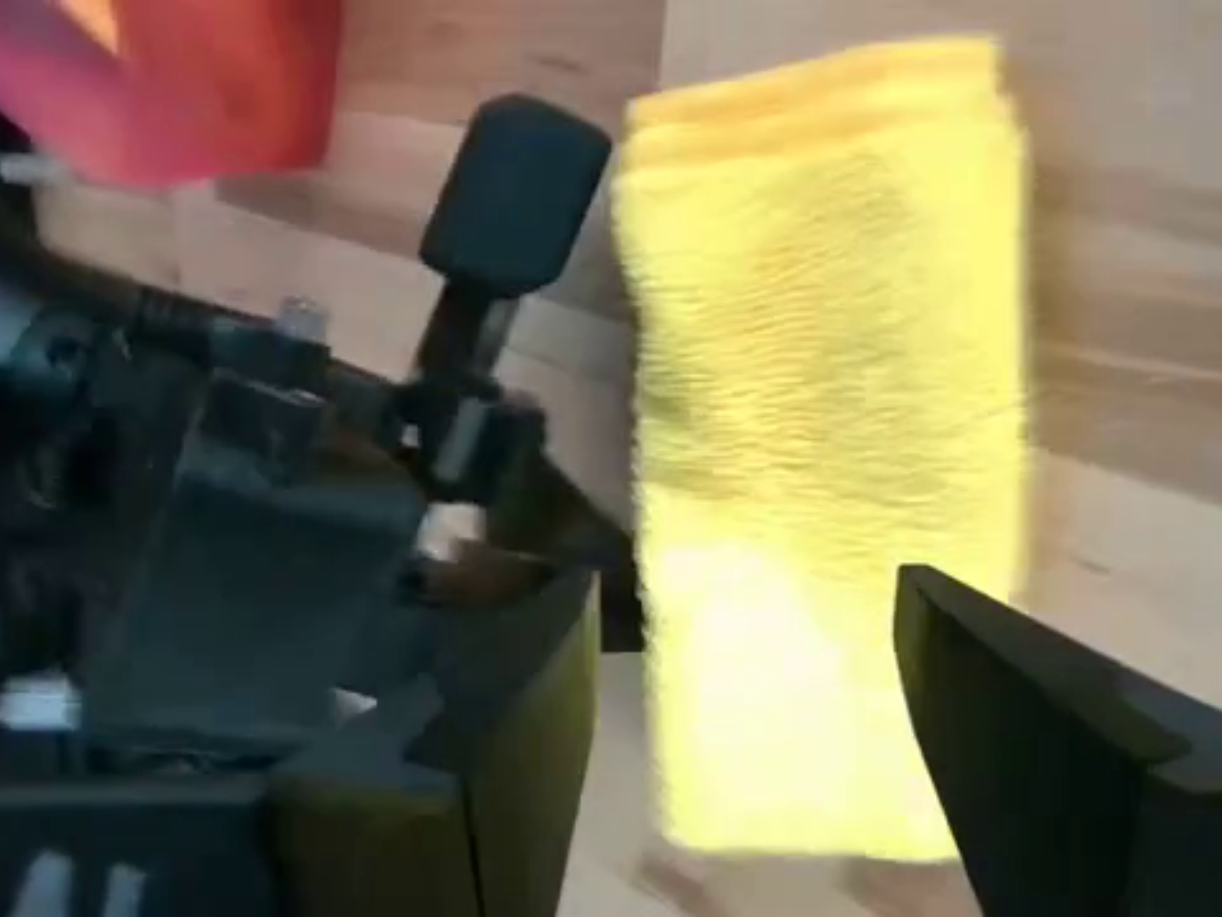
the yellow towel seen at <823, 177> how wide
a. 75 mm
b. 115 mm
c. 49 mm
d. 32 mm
a.
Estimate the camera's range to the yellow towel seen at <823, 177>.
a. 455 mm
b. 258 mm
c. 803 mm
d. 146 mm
d.
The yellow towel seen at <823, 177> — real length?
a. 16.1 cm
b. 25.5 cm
a.
